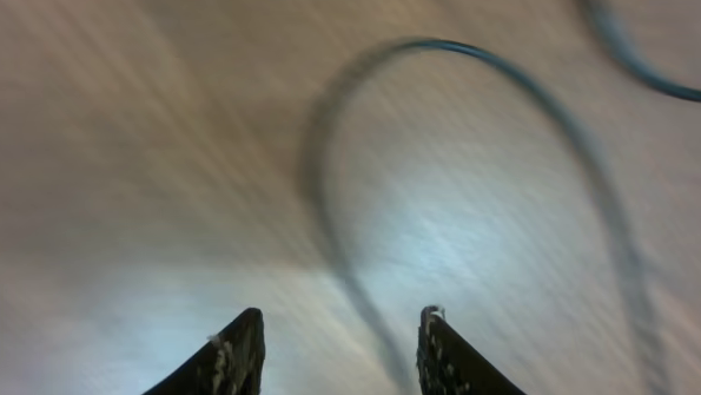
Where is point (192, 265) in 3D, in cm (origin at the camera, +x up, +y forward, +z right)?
(-3.2, 17.8, -7.4)

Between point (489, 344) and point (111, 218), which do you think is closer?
point (111, 218)

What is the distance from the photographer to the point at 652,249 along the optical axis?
20.1cm

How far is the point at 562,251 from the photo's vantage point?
196 mm

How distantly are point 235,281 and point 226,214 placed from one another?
3.3cm

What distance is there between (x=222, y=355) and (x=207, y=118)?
126 mm

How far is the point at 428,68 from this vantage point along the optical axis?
176 millimetres

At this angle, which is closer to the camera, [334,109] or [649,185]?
[334,109]

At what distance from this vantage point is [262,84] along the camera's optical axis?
0.170 meters

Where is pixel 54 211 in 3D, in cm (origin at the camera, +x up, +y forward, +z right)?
(-0.6, 16.9, -13.3)

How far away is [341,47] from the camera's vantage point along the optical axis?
0.171 m

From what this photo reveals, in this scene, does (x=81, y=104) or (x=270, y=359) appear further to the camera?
(x=270, y=359)

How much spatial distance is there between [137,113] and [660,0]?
0.249 m

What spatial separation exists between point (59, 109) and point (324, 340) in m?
0.160

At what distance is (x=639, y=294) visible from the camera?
204mm

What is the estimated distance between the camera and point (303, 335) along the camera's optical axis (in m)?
0.189

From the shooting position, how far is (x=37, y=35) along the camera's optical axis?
0.518ft

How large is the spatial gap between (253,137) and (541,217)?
0.145 meters

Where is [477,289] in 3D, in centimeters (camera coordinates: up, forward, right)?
(-4.6, 19.4, 6.4)

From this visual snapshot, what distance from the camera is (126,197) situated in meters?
0.171
